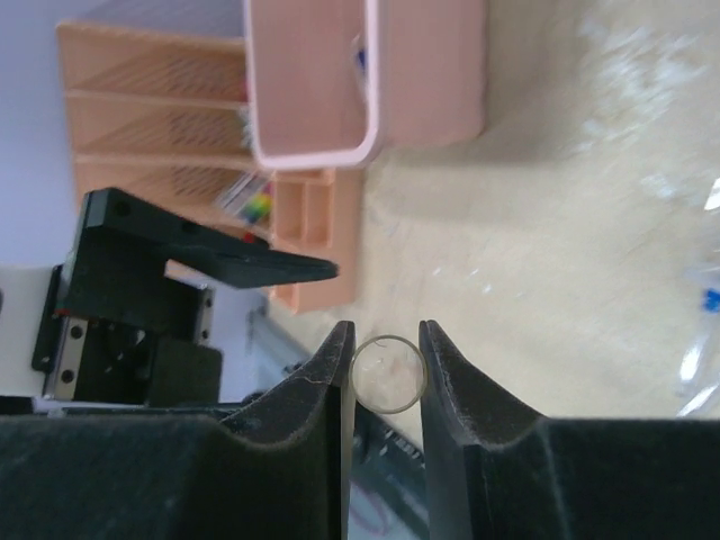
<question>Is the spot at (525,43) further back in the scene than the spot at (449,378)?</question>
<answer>yes</answer>
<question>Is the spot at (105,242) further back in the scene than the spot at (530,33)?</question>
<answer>no</answer>
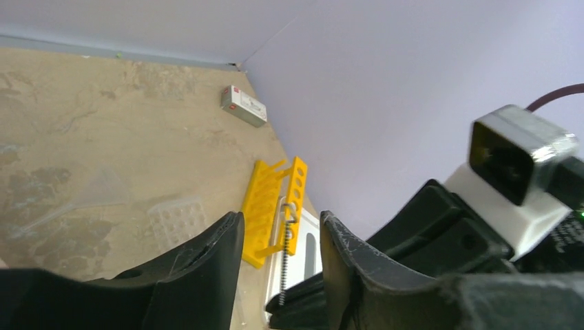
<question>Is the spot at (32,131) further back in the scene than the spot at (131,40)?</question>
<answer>no</answer>
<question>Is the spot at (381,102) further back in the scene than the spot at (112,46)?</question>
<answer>yes</answer>
